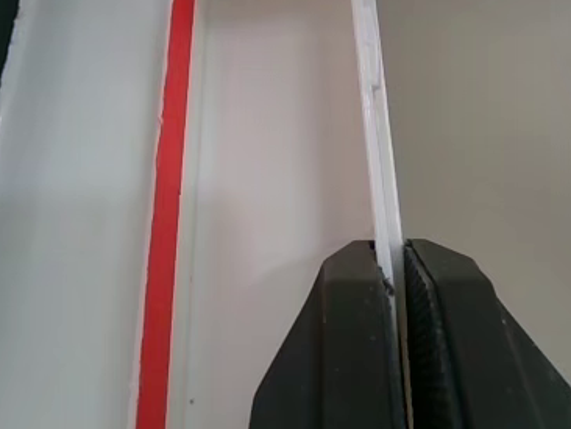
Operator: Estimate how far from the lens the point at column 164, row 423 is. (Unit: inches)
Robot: 4.0
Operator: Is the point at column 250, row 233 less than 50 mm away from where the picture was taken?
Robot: No.
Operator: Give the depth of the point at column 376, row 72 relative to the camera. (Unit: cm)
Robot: 10.1
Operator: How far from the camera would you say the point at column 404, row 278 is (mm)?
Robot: 87
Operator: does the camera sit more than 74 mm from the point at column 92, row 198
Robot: Yes.
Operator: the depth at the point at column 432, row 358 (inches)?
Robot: 2.7
